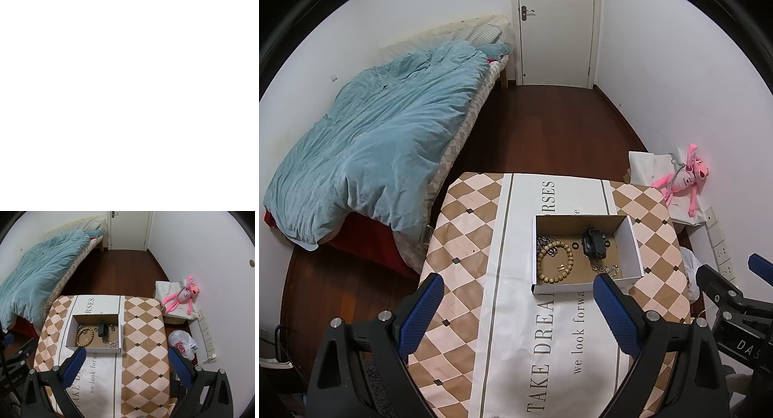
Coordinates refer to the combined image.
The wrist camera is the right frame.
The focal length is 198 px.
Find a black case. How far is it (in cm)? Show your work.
Pixel: (593, 245)
Edge pixels: (592, 260), (596, 228)
Size in pixels = sqrt((596 - 592)^2 + (260 - 228)^2) = 32 px
Actual size: about 5.5 cm
Distance = focal length * actual size / size in pixels = 198 * 5.5 / 32 = 34.0 cm
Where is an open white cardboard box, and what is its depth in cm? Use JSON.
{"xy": [633, 247], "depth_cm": 29.4}
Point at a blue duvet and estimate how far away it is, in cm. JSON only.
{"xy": [371, 138], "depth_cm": 35.5}
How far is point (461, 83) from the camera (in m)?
0.65
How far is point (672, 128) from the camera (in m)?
0.78
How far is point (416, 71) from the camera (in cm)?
110.2
